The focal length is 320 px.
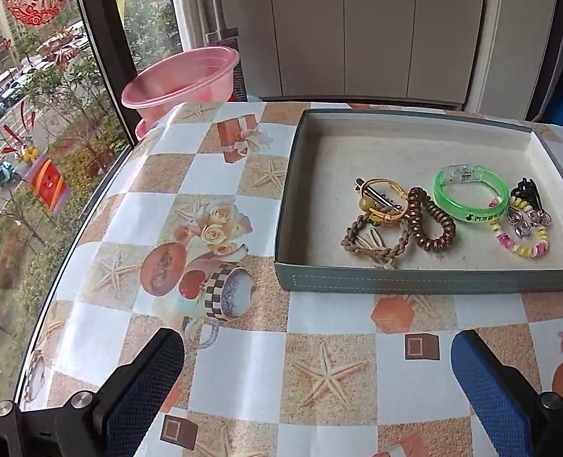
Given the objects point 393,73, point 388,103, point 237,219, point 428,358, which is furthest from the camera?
point 388,103

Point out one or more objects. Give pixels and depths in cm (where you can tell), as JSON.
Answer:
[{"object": "pink basin", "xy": [180, 82], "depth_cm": 106.1}, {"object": "braided brown band", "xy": [373, 242]}, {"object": "clip", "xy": [379, 197], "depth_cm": 27.7}, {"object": "brown spiral hair tie", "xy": [429, 220]}, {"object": "pastel bead bracelet", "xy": [525, 242]}, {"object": "green bangle", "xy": [470, 195]}]

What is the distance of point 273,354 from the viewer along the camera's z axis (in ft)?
0.696

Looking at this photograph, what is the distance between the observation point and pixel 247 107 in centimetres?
42.9

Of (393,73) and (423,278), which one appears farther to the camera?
(393,73)

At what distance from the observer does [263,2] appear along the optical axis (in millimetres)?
1090

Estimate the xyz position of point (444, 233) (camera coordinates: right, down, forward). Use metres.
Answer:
(0.131, 0.004, 0.237)

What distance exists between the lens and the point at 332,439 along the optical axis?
169mm

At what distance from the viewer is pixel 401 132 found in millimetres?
347

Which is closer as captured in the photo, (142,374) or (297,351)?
(142,374)

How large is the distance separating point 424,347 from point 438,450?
0.248 ft

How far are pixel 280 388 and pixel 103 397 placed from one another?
0.150 metres

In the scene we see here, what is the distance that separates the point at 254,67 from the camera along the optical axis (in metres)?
1.348

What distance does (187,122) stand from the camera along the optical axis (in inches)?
16.23

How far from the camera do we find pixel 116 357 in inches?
8.34

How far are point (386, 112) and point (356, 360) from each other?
0.883 feet

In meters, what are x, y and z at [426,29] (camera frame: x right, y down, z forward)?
(0.571, -0.838, 1.053)

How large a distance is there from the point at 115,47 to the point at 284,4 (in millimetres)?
682
